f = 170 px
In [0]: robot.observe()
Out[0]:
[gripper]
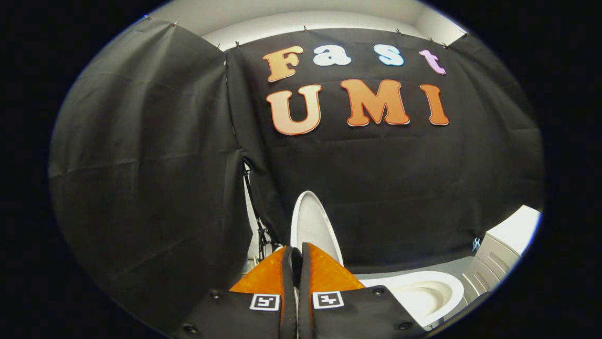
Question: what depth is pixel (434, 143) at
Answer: Approx. 0.857 metres

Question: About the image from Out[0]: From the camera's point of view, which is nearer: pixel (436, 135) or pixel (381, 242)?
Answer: Pixel (436, 135)

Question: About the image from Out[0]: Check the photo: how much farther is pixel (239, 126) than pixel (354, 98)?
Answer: Approx. 0.182 metres

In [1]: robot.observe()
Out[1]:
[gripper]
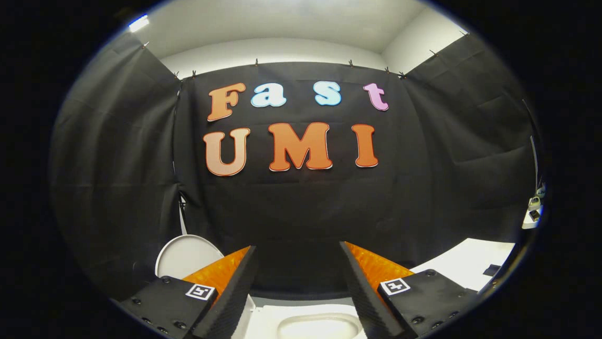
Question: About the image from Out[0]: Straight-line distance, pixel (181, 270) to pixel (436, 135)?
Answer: Approx. 1.752 metres

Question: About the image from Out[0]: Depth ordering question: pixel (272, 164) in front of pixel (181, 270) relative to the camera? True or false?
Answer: False

